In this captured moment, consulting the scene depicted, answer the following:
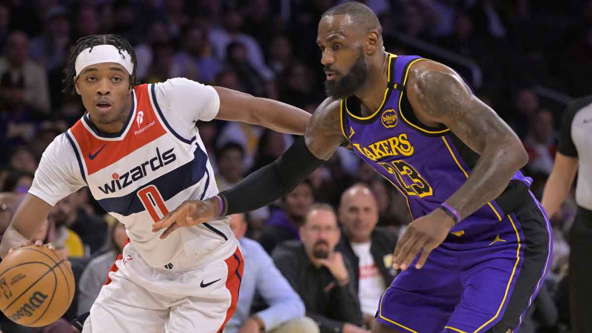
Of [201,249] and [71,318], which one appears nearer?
[201,249]

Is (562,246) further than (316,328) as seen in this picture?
Yes

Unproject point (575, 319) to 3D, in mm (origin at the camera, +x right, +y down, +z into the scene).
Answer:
(1635, 896, 9591)

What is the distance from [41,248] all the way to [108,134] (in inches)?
25.0

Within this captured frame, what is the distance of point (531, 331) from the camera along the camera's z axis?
1388 cm

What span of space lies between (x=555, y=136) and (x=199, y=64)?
20.3ft

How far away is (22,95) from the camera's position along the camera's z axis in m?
16.9

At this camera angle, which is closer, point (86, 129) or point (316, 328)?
point (86, 129)

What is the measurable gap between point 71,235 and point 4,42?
4459 millimetres

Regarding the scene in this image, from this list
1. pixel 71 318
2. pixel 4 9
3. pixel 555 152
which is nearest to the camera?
pixel 71 318

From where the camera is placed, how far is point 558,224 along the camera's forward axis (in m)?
18.1

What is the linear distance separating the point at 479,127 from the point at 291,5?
17.3 metres

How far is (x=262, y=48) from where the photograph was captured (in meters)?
22.2

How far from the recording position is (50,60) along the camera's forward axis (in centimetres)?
1854

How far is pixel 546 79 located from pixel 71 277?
1855cm

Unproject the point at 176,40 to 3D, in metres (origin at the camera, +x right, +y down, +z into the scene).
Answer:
(-1.46, -1.54, 20.04)

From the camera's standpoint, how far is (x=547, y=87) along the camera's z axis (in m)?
25.5

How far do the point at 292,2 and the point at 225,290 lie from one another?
52.3 ft

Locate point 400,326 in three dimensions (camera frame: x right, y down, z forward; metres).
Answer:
(0.49, 0.75, 7.67)

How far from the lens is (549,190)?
10.5 meters

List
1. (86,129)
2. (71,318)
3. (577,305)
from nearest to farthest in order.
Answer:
(86,129)
(577,305)
(71,318)

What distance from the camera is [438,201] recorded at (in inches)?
293

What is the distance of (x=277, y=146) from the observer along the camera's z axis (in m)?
18.4
